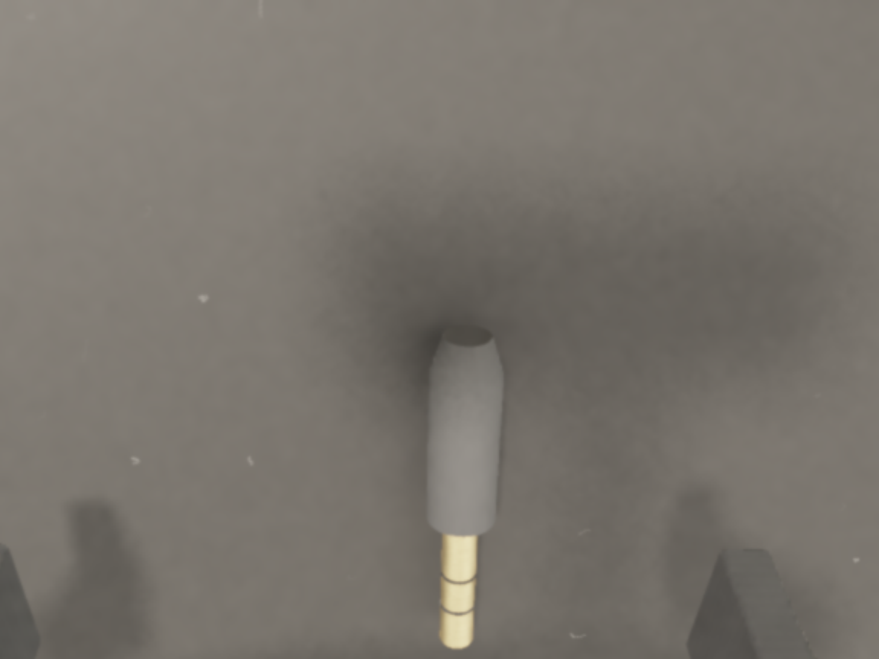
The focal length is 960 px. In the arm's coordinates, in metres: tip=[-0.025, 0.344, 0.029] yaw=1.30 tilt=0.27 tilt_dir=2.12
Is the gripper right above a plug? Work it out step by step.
Plug: pixel (463, 464)
Where the gripper would land: (326, 458)
Error right in the image ≈ 0.021 m
Error up in the image ≈ 0.005 m
Image right, in the arm's axes = (cos(yaw), sin(yaw)) = (cos(1.30), sin(1.30)) = (0.267, 0.964)
Image up, in the arm's axes = (-sin(yaw), cos(yaw)) = (-0.964, 0.267)
Move = error right * image right + error up * image up = 0.021 * (0.267, 0.964) + 0.005 * (-0.964, 0.267) = (0.001, 0.022) m
Target = tip + move = (-0.025, 0.344) + (0.001, 0.022) = (-0.024, 0.366) m
Distance to move = sqrt(0.001^2 + 0.022^2) = 0.022 m
Lined up (within 0.02 m)? 0.022 >= 0.02, so no
